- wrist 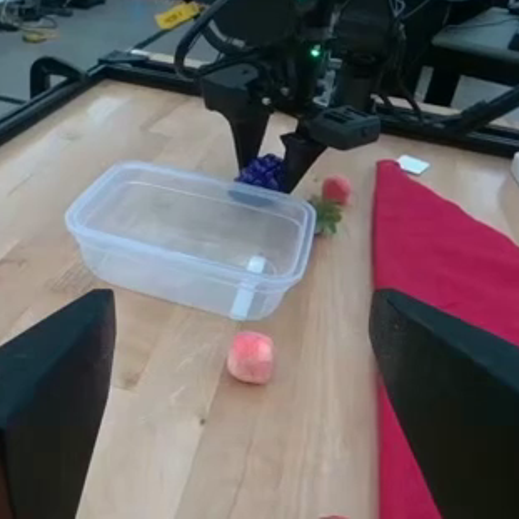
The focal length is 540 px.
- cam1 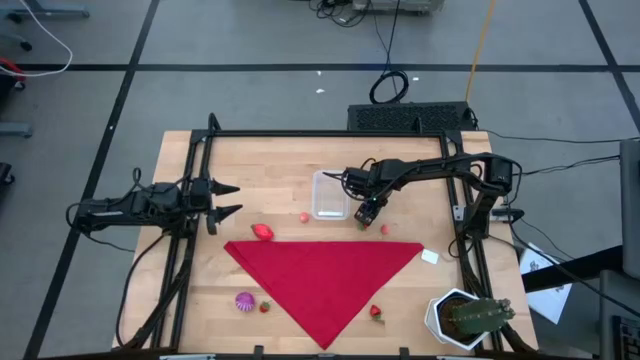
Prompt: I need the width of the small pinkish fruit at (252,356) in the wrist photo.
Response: 1.1 inches.

